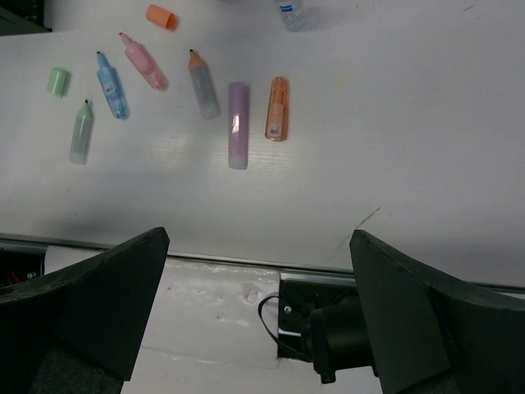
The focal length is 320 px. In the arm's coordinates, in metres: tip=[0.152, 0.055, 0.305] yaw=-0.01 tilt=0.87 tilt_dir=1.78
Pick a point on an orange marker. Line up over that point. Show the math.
Orange marker: pixel (276, 131)
Spot straight below the gripper: (321, 202)
Offset right in the image ≈ -0.060 m
Offset up in the image ≈ 0.094 m
Image right, in the arm's axes = (cos(yaw), sin(yaw)) = (cos(-0.01), sin(-0.01)) = (1.000, -0.010)
Image up, in the arm's axes = (-sin(yaw), cos(yaw)) = (0.010, 1.000)
Move = offset right · image right + offset up · image up = -0.060 · (1.000, -0.010) + 0.094 · (0.010, 1.000) = (-0.059, 0.095) m
New position = tip + move = (0.152, 0.055) + (-0.059, 0.095) = (0.093, 0.150) m
Distance to move = √((-0.059)² + 0.095²) = 0.112 m
Lined up already (within 0.02 m)? 0.112 ≥ 0.02, so no
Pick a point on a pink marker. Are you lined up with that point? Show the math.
Pink marker: pixel (137, 53)
Spot straight below the gripper: (321, 202)
Offset right in the image ≈ -0.273 m
Offset up in the image ≈ 0.220 m
Image right, in the arm's axes = (cos(yaw), sin(yaw)) = (cos(-0.01), sin(-0.01)) = (1.000, -0.010)
Image up, in the arm's axes = (-sin(yaw), cos(yaw)) = (0.010, 1.000)
Move = offset right · image right + offset up · image up = -0.273 · (1.000, -0.010) + 0.220 · (0.010, 1.000) = (-0.271, 0.223) m
New position = tip + move = (0.152, 0.055) + (-0.271, 0.223) = (-0.119, 0.278) m
Distance to move = √((-0.271)² + 0.223²) = 0.351 m
Lined up (within 0.02 m)? 0.351 ≥ 0.02, so no
